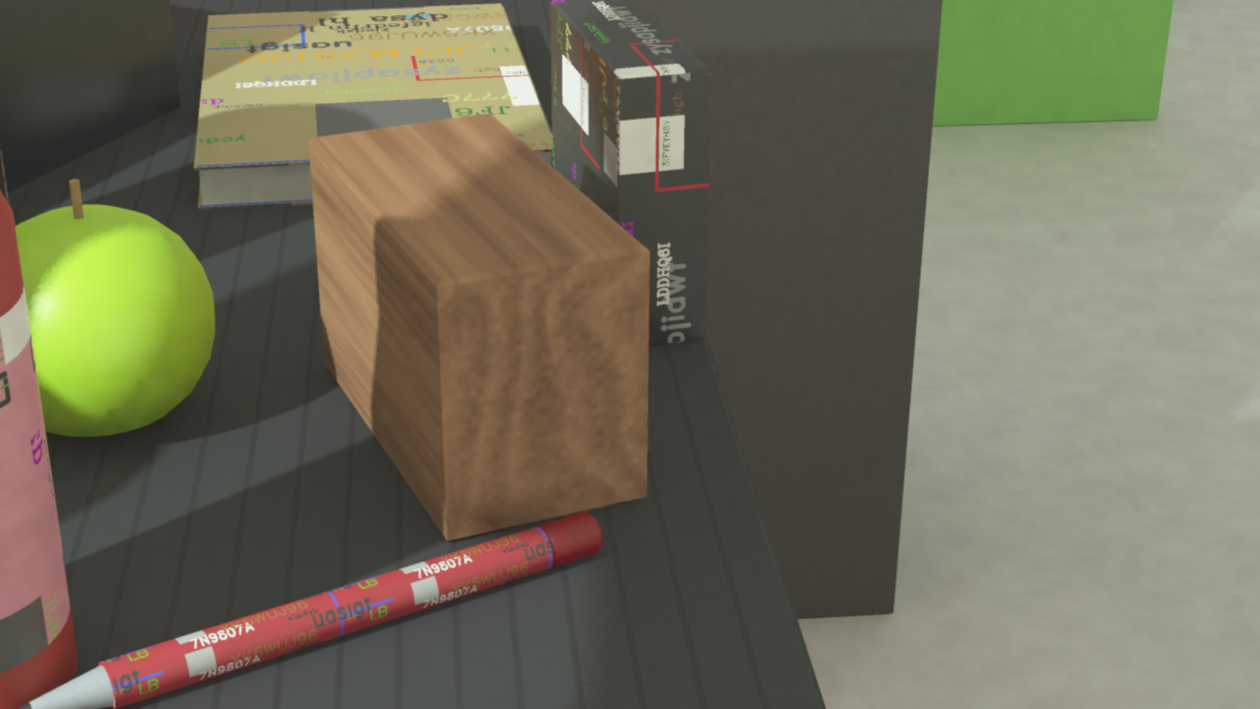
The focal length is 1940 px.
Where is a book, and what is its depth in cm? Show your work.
Pixel: (347, 89)
Edges: (199, 113), (536, 94)
Size in the image = sqrt((536 - 199)^2 + (113 - 94)^2) = 338 px
Real size: about 12.5 cm
Depth = focal length * real size / size in the image = 1940 * 12.5 / 338 = 71.7 cm
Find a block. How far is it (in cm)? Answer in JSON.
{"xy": [482, 322], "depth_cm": 45.1}
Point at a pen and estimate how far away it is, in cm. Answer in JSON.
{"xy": [325, 616], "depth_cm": 43.0}
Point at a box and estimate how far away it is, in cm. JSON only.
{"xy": [638, 144], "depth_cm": 54.2}
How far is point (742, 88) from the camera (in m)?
1.80
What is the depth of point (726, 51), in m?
1.78
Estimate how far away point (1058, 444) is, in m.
2.43
